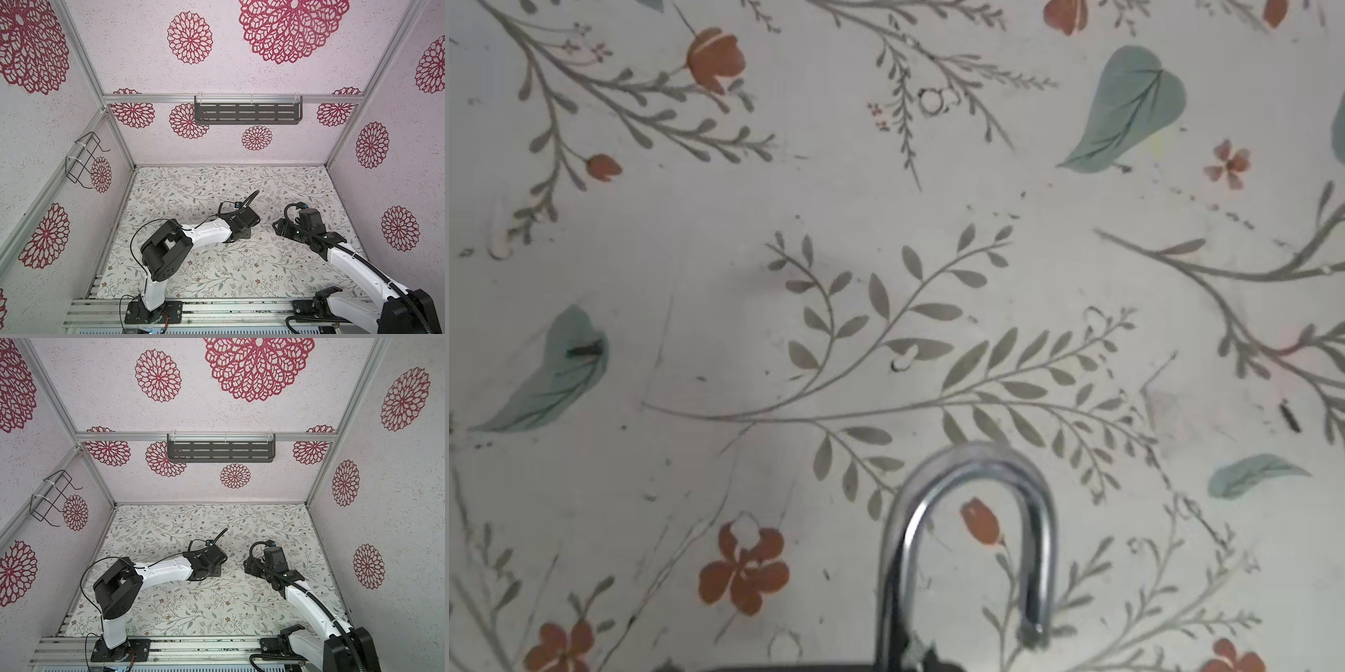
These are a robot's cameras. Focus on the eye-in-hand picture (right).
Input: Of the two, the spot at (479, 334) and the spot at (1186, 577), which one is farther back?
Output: The spot at (1186, 577)
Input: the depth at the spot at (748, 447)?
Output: 132 mm
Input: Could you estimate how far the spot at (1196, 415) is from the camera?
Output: 158 mm
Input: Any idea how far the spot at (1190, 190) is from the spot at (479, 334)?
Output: 151 mm
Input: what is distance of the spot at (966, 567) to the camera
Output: 143 mm
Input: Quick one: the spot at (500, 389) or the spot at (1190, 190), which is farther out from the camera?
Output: The spot at (1190, 190)
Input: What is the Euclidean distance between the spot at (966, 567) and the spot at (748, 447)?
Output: 50 mm
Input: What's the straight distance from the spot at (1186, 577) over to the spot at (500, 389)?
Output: 144 mm
